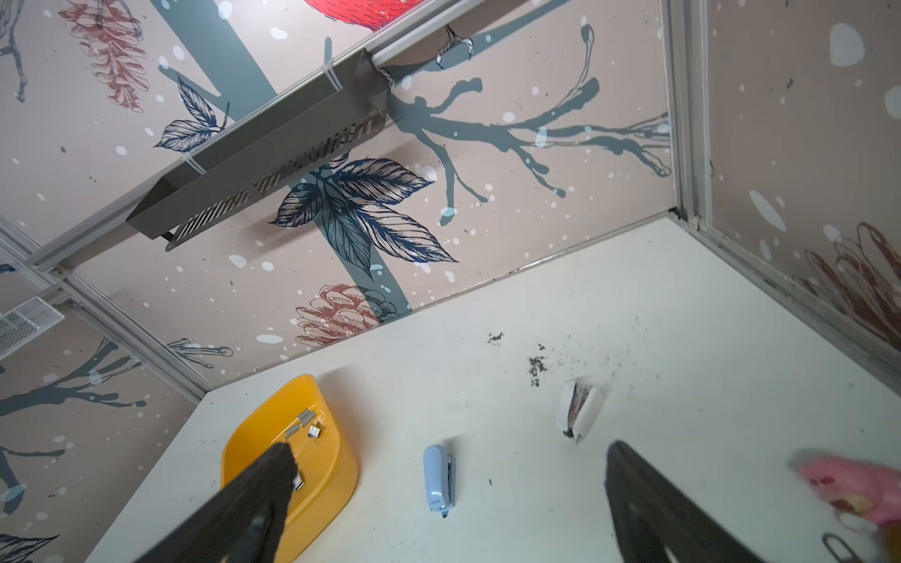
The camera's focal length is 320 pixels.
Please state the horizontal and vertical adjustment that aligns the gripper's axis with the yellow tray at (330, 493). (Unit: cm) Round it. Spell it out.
Fourteen centimetres left; thirty centimetres down.

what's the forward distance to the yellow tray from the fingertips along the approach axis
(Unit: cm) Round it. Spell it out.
Seventeen centimetres.

